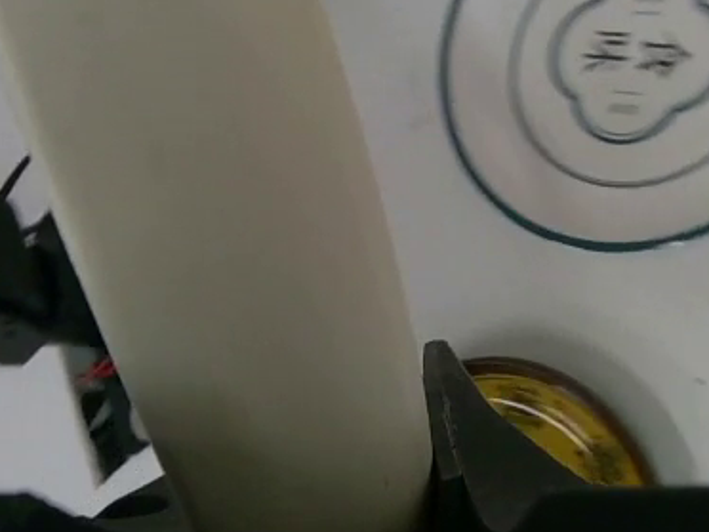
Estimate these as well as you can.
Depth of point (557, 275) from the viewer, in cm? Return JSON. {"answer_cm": 32.9}
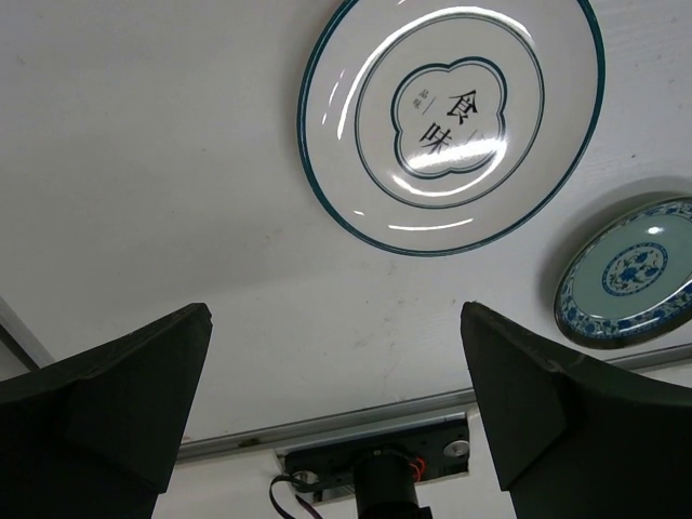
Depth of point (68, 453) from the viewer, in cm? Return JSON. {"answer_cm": 7.7}
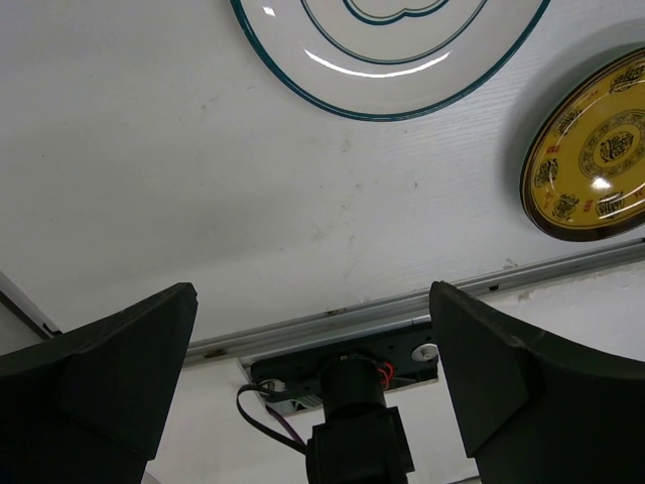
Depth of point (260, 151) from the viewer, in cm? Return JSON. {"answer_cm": 26.8}
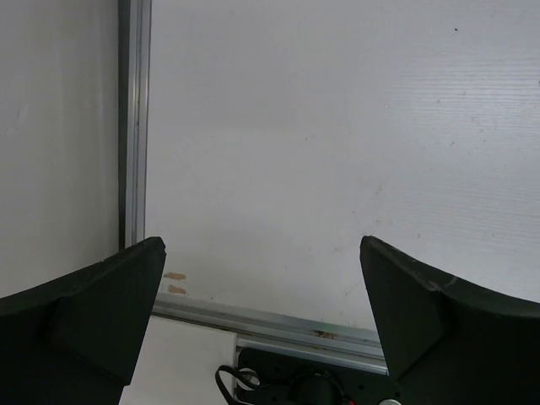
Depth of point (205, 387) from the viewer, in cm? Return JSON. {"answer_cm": 42.6}
